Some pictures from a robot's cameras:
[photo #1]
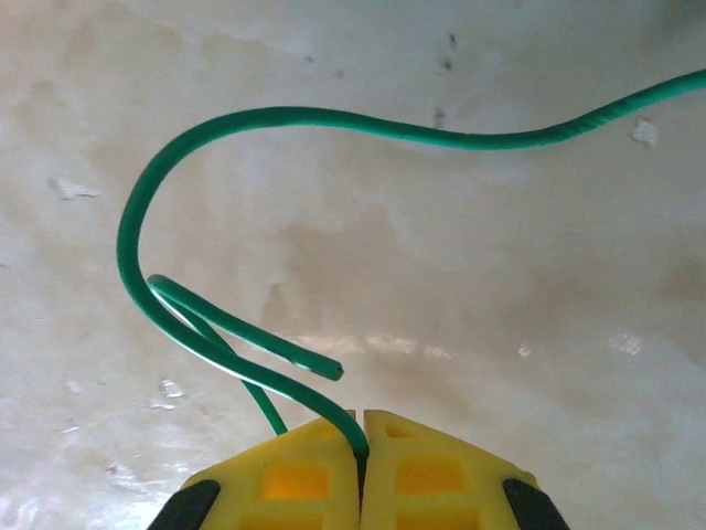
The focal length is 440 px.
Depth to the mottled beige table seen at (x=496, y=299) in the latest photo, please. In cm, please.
10.4
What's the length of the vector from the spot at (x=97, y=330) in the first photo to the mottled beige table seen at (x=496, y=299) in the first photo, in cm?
13.2
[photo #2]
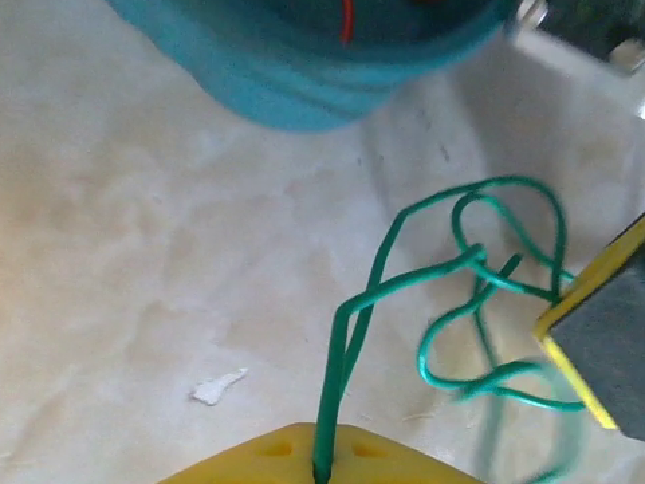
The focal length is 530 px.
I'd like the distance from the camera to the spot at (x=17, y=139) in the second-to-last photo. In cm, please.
13.3
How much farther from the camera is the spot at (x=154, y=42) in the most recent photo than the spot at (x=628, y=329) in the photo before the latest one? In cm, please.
6.9
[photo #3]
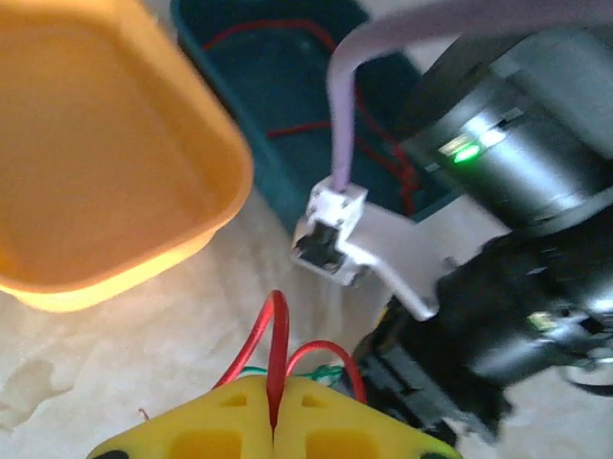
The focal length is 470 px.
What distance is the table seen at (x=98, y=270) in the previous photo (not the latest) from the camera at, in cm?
15.1
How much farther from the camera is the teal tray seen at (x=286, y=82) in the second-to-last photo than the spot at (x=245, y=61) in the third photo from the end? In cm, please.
2.5
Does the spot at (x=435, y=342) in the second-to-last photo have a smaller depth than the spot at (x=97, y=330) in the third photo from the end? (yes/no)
no
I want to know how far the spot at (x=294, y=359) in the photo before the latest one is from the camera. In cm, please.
16.0
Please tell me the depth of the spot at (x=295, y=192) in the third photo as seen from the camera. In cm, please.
28.9
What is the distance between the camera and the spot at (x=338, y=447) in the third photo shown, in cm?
7.4
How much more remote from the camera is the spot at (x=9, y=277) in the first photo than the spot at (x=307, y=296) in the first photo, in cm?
3.6
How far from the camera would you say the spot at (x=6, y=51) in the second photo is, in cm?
15.7
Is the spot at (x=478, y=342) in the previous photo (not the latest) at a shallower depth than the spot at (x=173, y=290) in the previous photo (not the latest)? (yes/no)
no
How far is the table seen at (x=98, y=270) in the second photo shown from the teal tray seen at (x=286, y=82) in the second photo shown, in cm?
7.6
